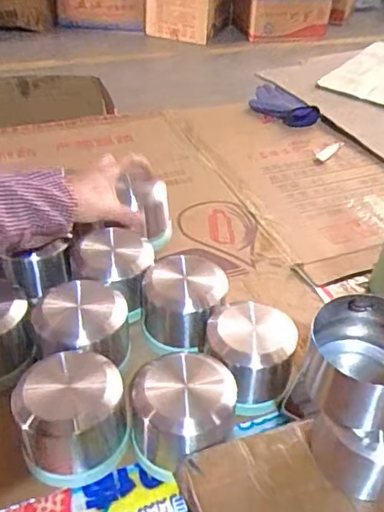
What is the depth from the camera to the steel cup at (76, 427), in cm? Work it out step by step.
Edges: (70, 350), (70, 488)
Actual span parallel to the image plane ≈ 13.5 cm
Span in the image = 488 − 350 = 138 px
Focal length ≈ 550 px
Depth = focal length × actual span / span in the image = 550 × 13.5 / 138 = 53.8 cm
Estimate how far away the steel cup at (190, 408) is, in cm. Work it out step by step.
Edges: (171, 353), (171, 481)
Actual span parallel to the image plane ≈ 13.0 cm
Span in the image = 481 − 353 = 128 px
Depth = focal length × actual span / span in the image = 550 × 13.0 / 128 = 55.9 cm
